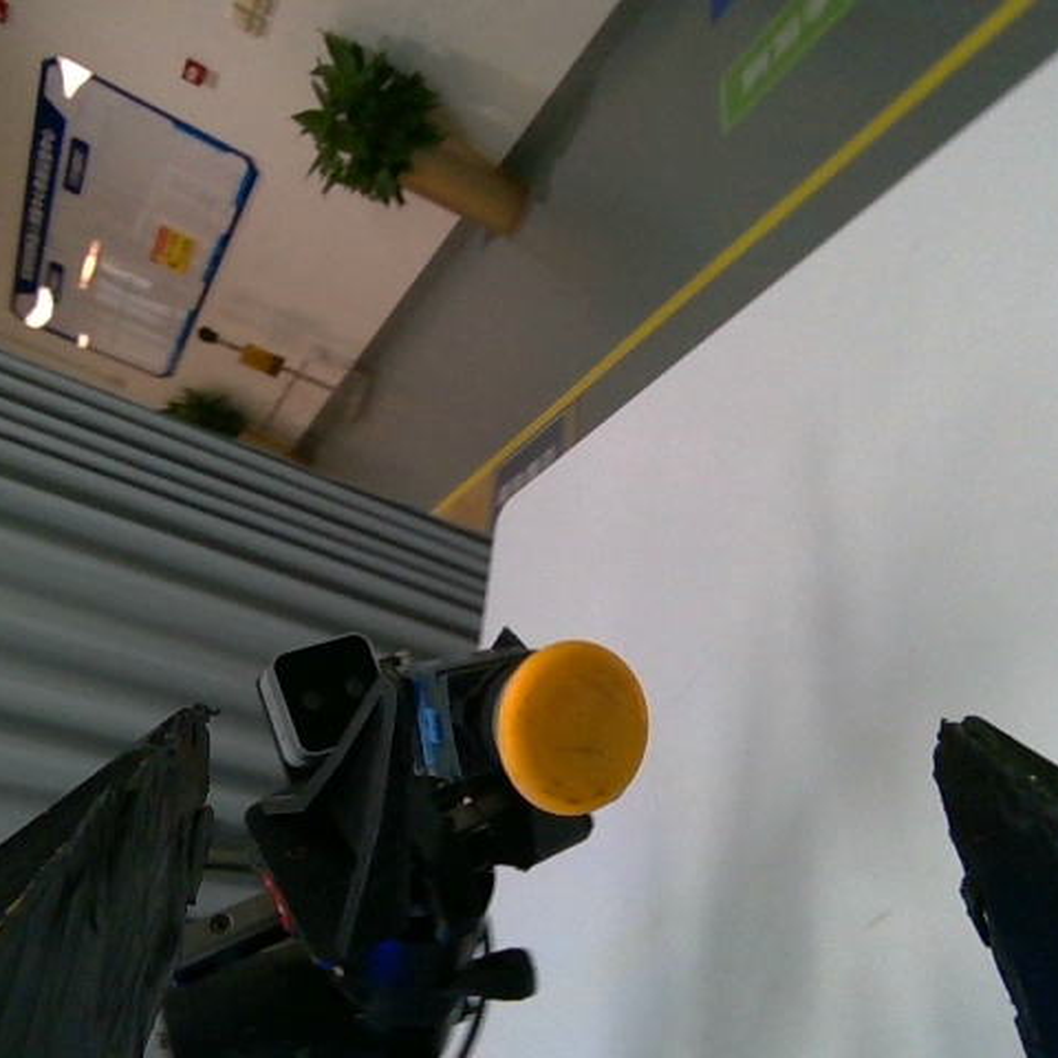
Tell me if the yellow button would slide into a 0.02m opening without touching the sides.
No.
